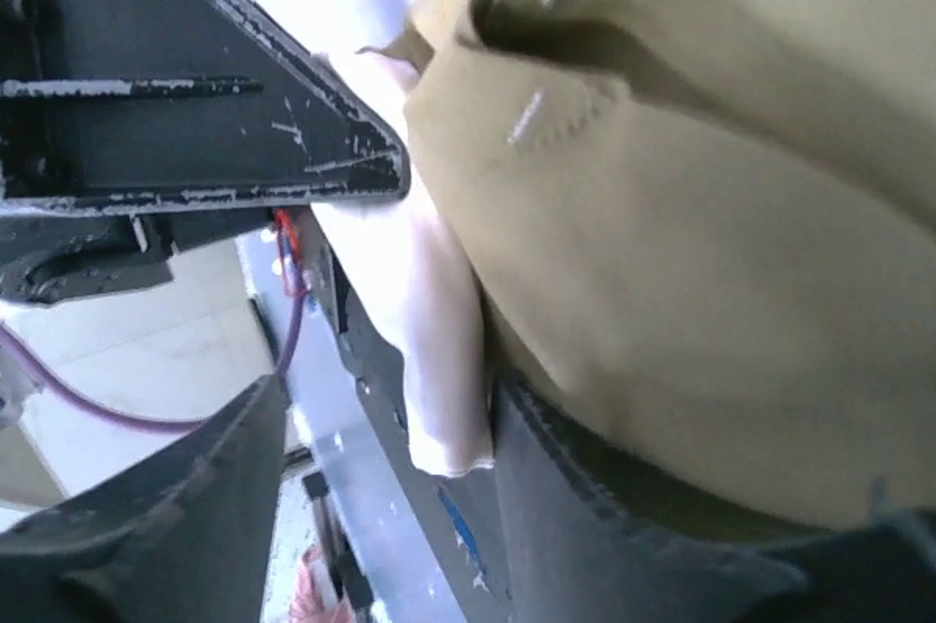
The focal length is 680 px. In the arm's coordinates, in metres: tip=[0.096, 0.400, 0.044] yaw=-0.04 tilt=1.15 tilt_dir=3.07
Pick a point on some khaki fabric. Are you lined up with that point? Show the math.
Khaki fabric: pixel (733, 106)
Spot straight below the gripper: (405, 376)
Offset right in the picture: about 0.033 m
Offset up in the picture: about 0.080 m
Picture right, in the arm's axes = (cos(yaw), sin(yaw)) = (cos(-0.04), sin(-0.04)) = (0.999, -0.040)
Picture up, in the arm's axes = (-sin(yaw), cos(yaw)) = (0.040, 0.999)
Move = offset right * picture right + offset up * picture up = 0.033 * (0.999, -0.040) + 0.080 * (0.040, 0.999) = (0.036, 0.079) m
Target = tip + move = (0.096, 0.400) + (0.036, 0.079) = (0.132, 0.479) m
Length of the move = sqrt(0.036^2 + 0.079^2) = 0.087 m
Lined up (within 0.02 m)? 0.087 >= 0.02, so no
